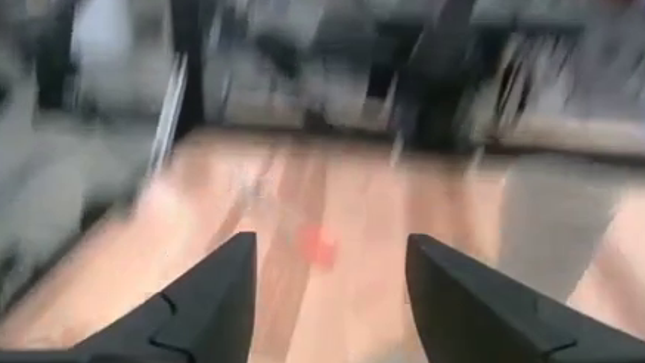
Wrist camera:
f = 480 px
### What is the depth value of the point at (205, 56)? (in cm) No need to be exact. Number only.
71

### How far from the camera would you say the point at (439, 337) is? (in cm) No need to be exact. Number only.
9

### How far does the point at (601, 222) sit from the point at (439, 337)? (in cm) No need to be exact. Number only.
32

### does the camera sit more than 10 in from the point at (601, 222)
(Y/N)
Y

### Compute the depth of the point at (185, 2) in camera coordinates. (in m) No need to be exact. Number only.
0.66

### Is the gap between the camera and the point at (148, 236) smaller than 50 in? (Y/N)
Y

